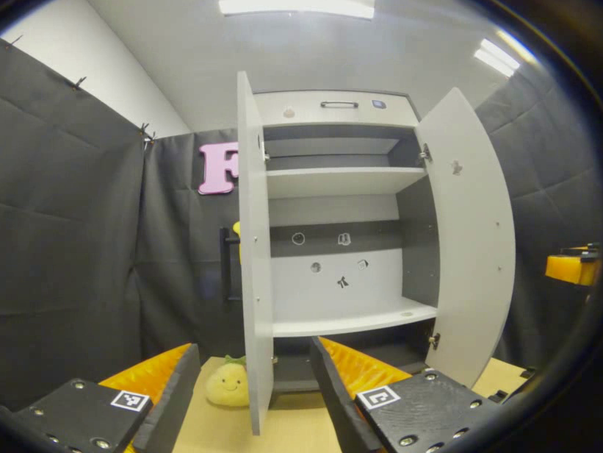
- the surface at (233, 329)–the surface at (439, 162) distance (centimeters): 115.8
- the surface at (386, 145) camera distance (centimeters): 83.9
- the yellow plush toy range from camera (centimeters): 58.8
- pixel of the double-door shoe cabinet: (338, 179)
